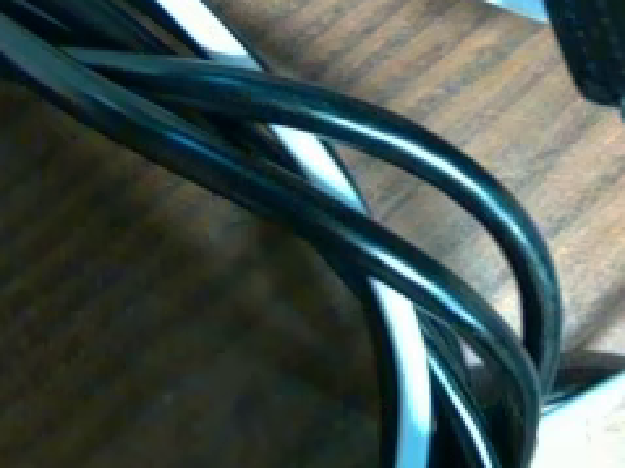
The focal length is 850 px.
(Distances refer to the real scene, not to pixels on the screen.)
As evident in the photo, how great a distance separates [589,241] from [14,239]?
0.076 metres

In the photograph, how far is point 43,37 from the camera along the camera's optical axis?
88mm

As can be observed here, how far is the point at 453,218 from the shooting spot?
11.3 cm

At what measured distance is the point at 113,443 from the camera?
0.102 m

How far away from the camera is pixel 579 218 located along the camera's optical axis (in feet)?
0.387

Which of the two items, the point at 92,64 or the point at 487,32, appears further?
the point at 487,32

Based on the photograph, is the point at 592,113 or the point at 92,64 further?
the point at 592,113

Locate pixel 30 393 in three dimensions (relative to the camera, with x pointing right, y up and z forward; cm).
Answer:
(-3.2, -1.8, 10.0)

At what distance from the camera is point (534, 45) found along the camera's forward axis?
0.116 meters

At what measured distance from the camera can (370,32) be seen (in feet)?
0.360

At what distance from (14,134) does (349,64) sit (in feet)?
0.134

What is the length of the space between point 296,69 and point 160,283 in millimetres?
31

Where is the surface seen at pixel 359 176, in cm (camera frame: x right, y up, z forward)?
(0.6, 0.7, 11.0)

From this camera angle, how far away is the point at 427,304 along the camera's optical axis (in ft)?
0.292

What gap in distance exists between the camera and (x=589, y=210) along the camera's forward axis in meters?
0.119

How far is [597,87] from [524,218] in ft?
0.055

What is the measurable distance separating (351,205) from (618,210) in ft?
0.167

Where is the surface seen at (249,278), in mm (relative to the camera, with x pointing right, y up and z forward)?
(-8, -6, 106)

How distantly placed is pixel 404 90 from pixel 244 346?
0.127 feet

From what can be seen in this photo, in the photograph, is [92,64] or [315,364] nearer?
[92,64]

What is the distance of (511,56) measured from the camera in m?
0.115
